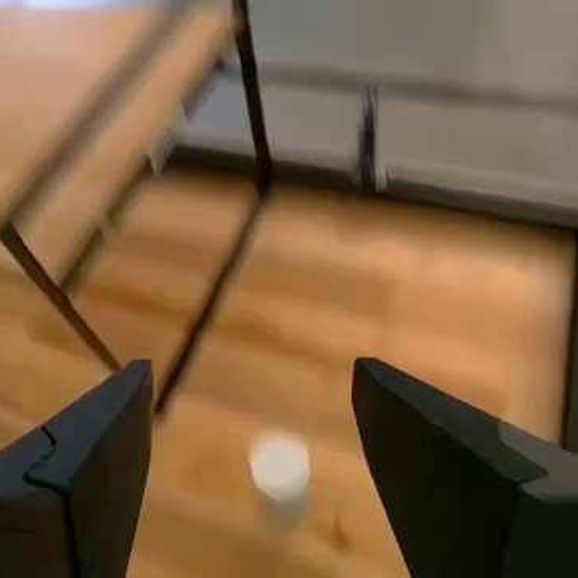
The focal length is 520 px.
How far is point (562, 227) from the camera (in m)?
0.337
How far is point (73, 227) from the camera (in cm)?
21.1
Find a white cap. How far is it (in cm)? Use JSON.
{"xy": [278, 458], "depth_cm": 23.1}
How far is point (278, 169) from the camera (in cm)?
40.6
